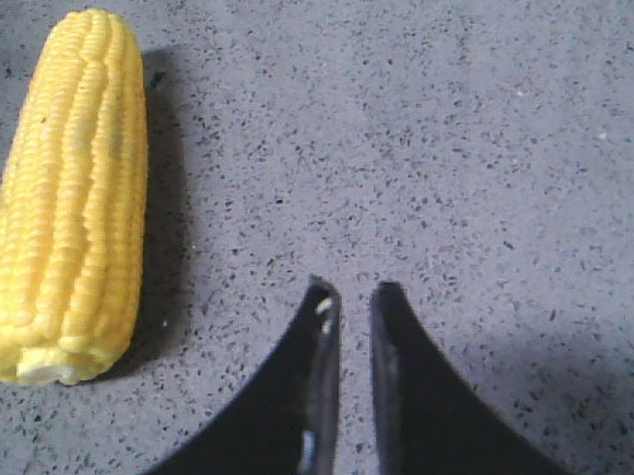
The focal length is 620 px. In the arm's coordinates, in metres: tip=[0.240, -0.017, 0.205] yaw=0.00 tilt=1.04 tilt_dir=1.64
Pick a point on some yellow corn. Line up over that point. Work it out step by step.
Yellow corn: pixel (58, 284)
Where the gripper would land: (397, 450)
Offset right in the picture ~ -0.093 m
Offset up in the picture ~ 0.039 m
Picture right, in the arm's axes = (cos(yaw), sin(yaw)) = (cos(0.00), sin(0.00)) = (1.000, 0.000)
Picture up, in the arm's axes = (-sin(yaw), cos(yaw)) = (0.000, 1.000)
Move = offset right * picture right + offset up * picture up = -0.093 * (1.000, 0.000) + 0.039 * (0.000, 1.000) = (-0.093, 0.039) m
Target = tip + move = (0.240, -0.017) + (-0.093, 0.039) = (0.147, 0.022) m
Length of the move = sqrt((-0.093)**2 + 0.039**2) = 0.101 m
Lined up already (within 0.02 m)? 0.101 >= 0.02, so no
